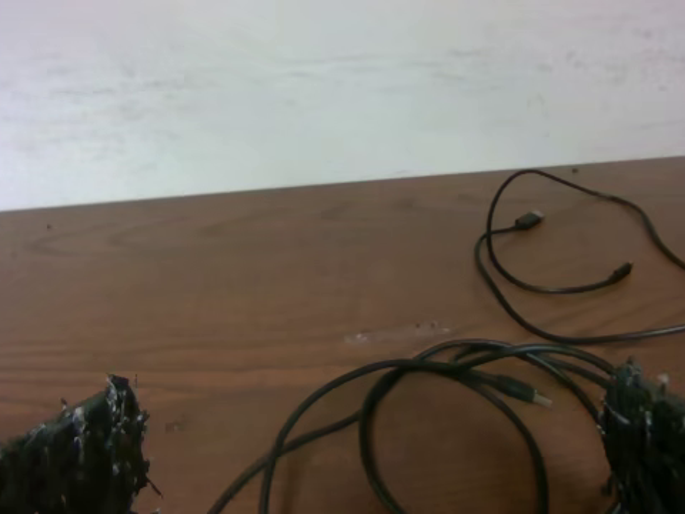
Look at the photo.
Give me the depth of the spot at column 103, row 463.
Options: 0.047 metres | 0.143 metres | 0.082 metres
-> 0.082 metres
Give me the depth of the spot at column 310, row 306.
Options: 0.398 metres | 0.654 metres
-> 0.398 metres
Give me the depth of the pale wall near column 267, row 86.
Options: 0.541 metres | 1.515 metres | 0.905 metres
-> 0.541 metres
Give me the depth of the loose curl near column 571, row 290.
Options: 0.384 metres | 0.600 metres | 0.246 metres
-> 0.384 metres
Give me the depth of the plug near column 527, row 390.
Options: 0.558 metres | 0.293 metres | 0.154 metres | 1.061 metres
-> 0.293 metres
